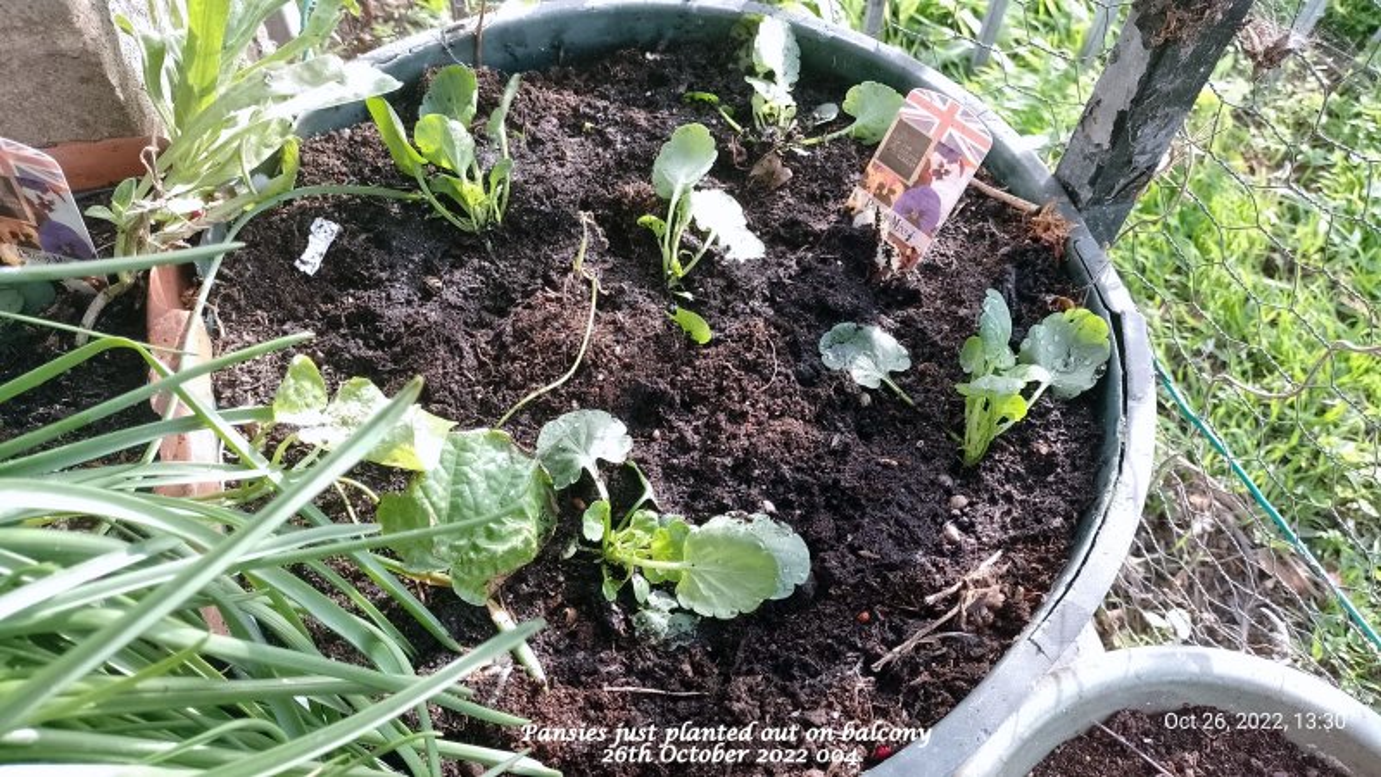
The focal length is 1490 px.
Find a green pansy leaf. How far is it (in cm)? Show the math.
Location: (482, 506)
Edge pixels: (472, 430), (484, 601)
Span in pixels = √((484 − 472)² + (601 − 430)²) = 171 px
Actual span ≈ 7.7 cm
Depth = focal length × actual span / span in pixels = 1490 × 7.7 / 171 = 67.1 cm
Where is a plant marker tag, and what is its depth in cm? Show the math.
Location: (920, 171)
Edge pixels: (888, 268), (953, 99)
Span in pixels = √((953 − 888)² + (268 − 99)²) = 181 px
Actual span ≈ 9.1 cm
Depth = focal length × actual span / span in pixels = 1490 × 9.1 / 181 = 74.9 cm
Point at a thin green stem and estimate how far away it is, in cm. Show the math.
Location: (587, 328)
Edge pixels: (501, 427), (586, 214)
Span in pixels = √((586 − 501)² + (427 − 214)²) = 229 px
Actual span ≈ 12.0 cm
Depth = focal length × actual span / span in pixels = 1490 × 12.0 / 229 = 78.1 cm
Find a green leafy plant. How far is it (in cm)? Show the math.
Location: (668, 539)
Edge pixels: (537, 446), (779, 598)
Span in pixels = √((779 − 537)² + (598 − 446)²) = 286 px
Actual span ≈ 12.9 cm
Depth = focal length × actual span / span in pixels = 1490 × 12.9 / 286 = 67.2 cm
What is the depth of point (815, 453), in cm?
73.1
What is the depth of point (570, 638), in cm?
67.9
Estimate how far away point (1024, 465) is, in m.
0.730
